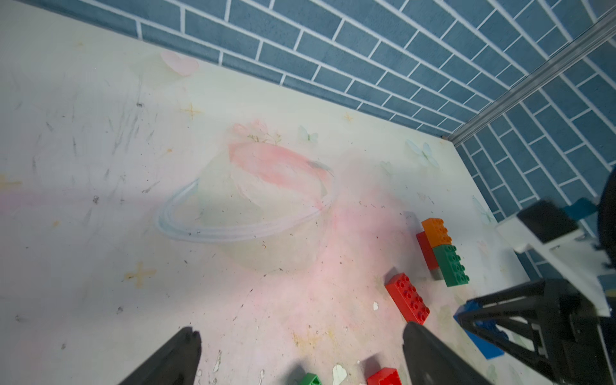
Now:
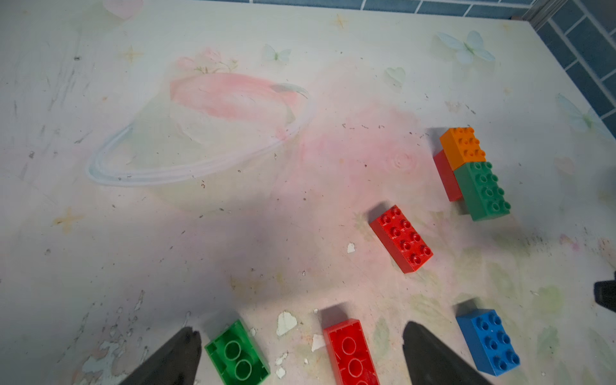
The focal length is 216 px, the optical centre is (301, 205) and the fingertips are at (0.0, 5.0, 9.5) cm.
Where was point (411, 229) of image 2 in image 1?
[416, 293]
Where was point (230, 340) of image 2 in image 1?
out of view
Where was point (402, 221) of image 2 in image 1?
[410, 286]
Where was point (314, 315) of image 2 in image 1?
[357, 366]
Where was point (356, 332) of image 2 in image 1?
[395, 379]
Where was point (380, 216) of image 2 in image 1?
[394, 280]
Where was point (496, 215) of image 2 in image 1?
[461, 284]
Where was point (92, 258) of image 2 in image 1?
[167, 317]
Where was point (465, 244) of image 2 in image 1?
[441, 303]
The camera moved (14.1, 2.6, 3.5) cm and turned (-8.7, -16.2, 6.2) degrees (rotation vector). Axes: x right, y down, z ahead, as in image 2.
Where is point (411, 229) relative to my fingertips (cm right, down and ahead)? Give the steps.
In image 1: (416, 293)
Lens distortion: small
Without the rotation = (416, 293) rotated by (8.7, 16.2, -6.2) degrees = (511, 253)
Disparity in x = 511 - 411 = 100 px
Pixels from centre = 511 - 301 = 210 px
Depth = (focal length * move right - pixels from centre * move ahead) / disparity = (216 * 14.1 - 210 * 3.5) / 100 = (3045.6 - 735) / 100 = 2310.6 / 100 = 23.1 cm
Right of the camera: about 11.8 cm
Down from the camera: about 2.4 cm
From the fingertips = (right, down, depth) - fingertips = (11.8, 2.4, 23.1) - (0.0, 5.0, 9.5) = (11.8, -2.6, 13.6) cm
Between the fingers? no
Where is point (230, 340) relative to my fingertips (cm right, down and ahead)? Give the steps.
In image 1: out of view, so can't triangulate
Estimated depth: about 17.9 cm
Right of the camera: about -5.9 cm
Down from the camera: about 10.4 cm
From the fingertips = (right, down, depth) - fingertips = (-5.9, 10.4, 17.9) - (0.0, 5.0, 9.5) = (-5.9, 5.4, 8.4) cm
Between the fingers? no
